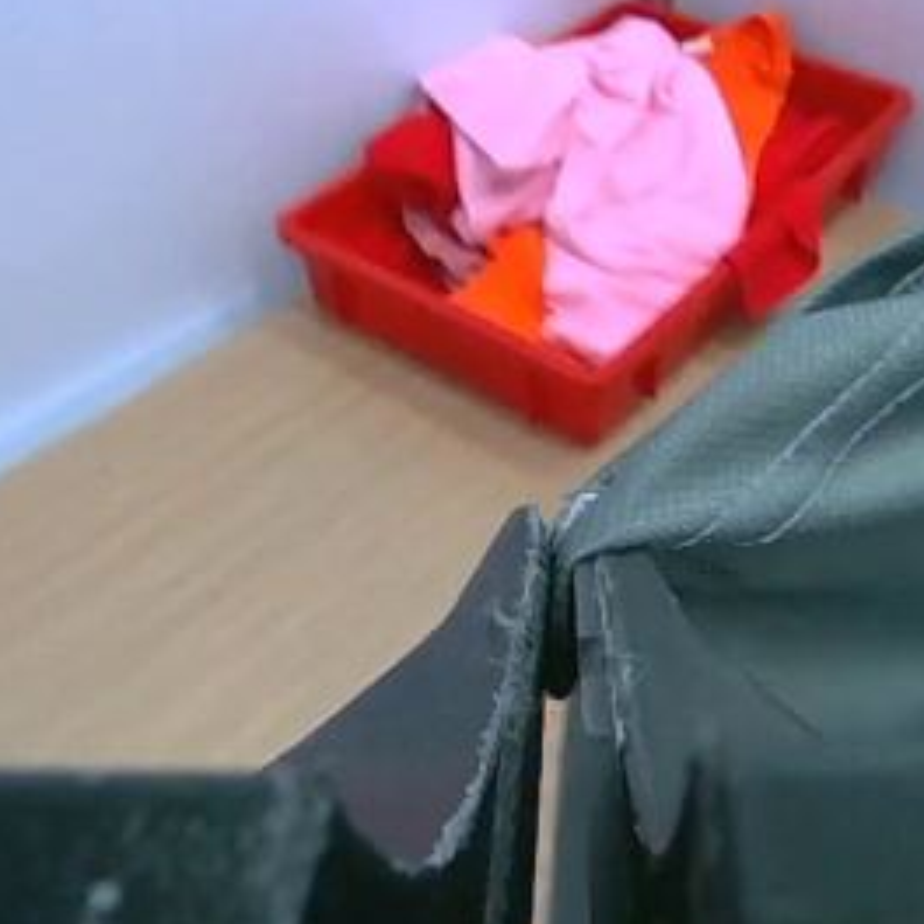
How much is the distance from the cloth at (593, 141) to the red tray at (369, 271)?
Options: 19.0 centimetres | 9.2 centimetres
19.0 centimetres
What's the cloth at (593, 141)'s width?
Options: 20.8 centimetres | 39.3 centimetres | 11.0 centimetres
20.8 centimetres
